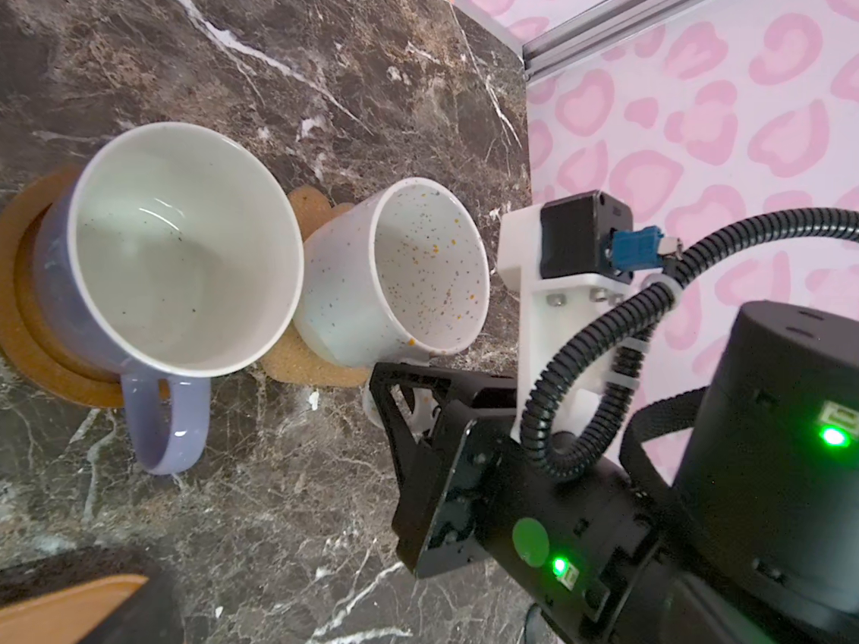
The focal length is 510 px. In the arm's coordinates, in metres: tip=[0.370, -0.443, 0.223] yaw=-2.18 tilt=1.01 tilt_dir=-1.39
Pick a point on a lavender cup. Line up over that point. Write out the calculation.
Lavender cup: pixel (174, 252)
Where the gripper would land: (65, 497)
Offset right in the picture: about 0.034 m
Offset up in the picture: about 0.112 m
Picture right, in the arm's axes = (cos(yaw), sin(yaw)) = (cos(-2.18), sin(-2.18)) = (-0.572, -0.820)
Picture up, in the arm's axes = (-sin(yaw), cos(yaw)) = (0.820, -0.572)
Move = offset right * picture right + offset up * picture up = 0.034 * (-0.572, -0.820) + 0.112 * (0.820, -0.572) = (0.072, -0.092) m
Target = tip + move = (0.370, -0.443) + (0.072, -0.092) = (0.442, -0.535) m
Distance to move = sqrt(0.072^2 + (-0.092)^2) = 0.117 m
Lined up before the move (within 0.02 m)? 0.117 >= 0.02, so no
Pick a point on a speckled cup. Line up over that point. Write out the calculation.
Speckled cup: pixel (394, 268)
Where the gripper would land: (65, 497)
Offset right in the picture: about 0.159 m
Offset up in the picture: about 0.122 m
Picture right, in the arm's axes = (cos(yaw), sin(yaw)) = (cos(-2.18), sin(-2.18)) = (-0.572, -0.820)
Picture up, in the arm's axes = (-sin(yaw), cos(yaw)) = (0.820, -0.572)
Move = offset right * picture right + offset up * picture up = 0.159 * (-0.572, -0.820) + 0.122 * (0.820, -0.572) = (0.009, -0.200) m
Target = tip + move = (0.370, -0.443) + (0.009, -0.200) = (0.379, -0.643) m
Distance to move = sqrt(0.009^2 + (-0.200)^2) = 0.200 m
Lined up before the move (within 0.02 m)? 0.200 >= 0.02, so no
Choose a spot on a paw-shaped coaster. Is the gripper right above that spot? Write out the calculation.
Paw-shaped coaster: pixel (316, 372)
Where the gripper would land: (65, 497)
Offset right in the picture: about 0.125 m
Offset up in the picture: about 0.059 m
Picture right, in the arm's axes = (cos(yaw), sin(yaw)) = (cos(-2.18), sin(-2.18)) = (-0.572, -0.820)
Picture up, in the arm's axes = (-sin(yaw), cos(yaw)) = (0.820, -0.572)
Move = offset right * picture right + offset up * picture up = 0.125 * (-0.572, -0.820) + 0.059 * (0.820, -0.572) = (-0.023, -0.136) m
Target = tip + move = (0.370, -0.443) + (-0.023, -0.136) = (0.347, -0.579) m
Distance to move = sqrt((-0.023)^2 + (-0.136)^2) = 0.138 m
Lined up (within 0.02 m)? 0.138 >= 0.02, so no
